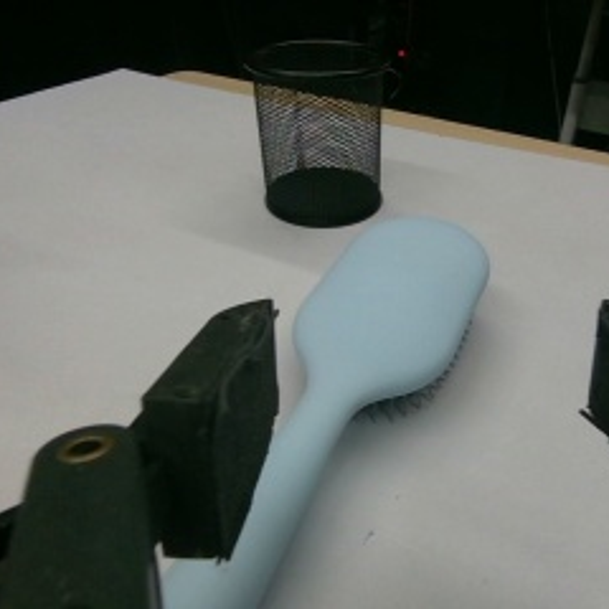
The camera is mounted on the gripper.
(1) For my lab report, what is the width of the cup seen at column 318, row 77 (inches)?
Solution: 2.9 inches.
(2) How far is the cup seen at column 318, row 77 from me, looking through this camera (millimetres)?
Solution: 307 millimetres.
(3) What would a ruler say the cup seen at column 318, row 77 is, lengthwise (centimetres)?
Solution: 12.4 centimetres.
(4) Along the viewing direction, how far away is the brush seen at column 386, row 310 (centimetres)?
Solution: 23.8 centimetres.
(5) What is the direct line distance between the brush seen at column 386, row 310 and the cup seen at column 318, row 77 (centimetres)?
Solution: 15.1 centimetres.
